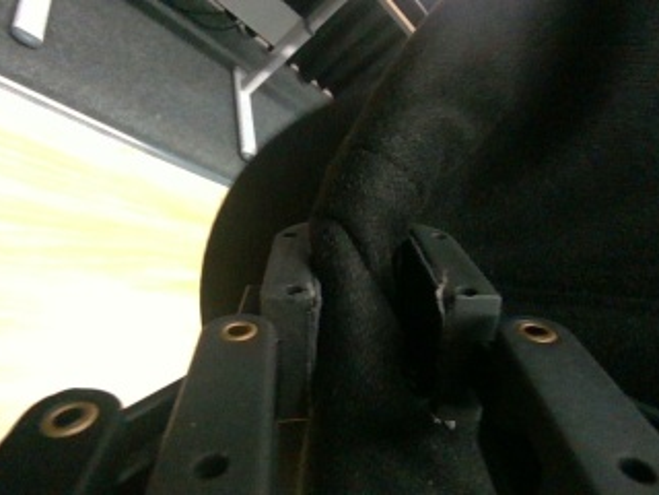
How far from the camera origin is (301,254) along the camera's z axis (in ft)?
0.306

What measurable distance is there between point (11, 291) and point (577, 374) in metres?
0.319

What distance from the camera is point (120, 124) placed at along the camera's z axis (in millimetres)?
1225

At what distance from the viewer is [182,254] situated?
401 mm

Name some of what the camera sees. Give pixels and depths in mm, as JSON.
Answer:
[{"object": "black felt-like fabric", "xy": [367, 310], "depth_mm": 85}]

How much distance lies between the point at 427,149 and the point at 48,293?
0.290 m

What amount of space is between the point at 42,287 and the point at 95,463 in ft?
0.960

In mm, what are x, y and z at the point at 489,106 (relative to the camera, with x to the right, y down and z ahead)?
(43, -38, 121)

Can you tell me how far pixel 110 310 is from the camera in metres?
0.322

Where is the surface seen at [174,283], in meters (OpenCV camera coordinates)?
(-0.134, 0.031, 0.379)

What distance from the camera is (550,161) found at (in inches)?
5.29

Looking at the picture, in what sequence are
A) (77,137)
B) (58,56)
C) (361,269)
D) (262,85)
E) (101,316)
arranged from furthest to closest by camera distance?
(262,85)
(58,56)
(77,137)
(101,316)
(361,269)

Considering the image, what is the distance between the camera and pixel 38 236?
1.001ft

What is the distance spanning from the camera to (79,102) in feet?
3.774

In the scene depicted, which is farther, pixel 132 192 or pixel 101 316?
pixel 132 192

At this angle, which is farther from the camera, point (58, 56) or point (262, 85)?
point (262, 85)

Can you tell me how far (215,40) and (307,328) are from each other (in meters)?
2.059

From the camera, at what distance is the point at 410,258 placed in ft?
0.299
